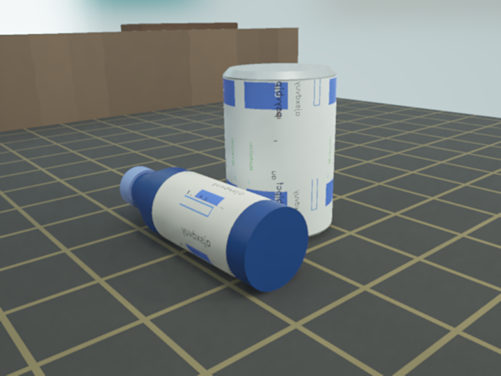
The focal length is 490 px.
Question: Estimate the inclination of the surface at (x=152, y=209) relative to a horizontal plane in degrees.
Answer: 80°

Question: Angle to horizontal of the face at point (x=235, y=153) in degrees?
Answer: 90°

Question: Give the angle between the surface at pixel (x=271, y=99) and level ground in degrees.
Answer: 90°

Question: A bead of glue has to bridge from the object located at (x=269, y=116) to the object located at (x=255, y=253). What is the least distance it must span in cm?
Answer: 0.4 cm

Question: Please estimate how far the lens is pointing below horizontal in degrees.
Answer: 18°

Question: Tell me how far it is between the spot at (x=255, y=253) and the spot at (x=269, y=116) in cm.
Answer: 8.8 cm

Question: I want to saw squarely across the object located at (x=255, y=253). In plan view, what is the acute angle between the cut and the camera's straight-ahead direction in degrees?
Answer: 49°

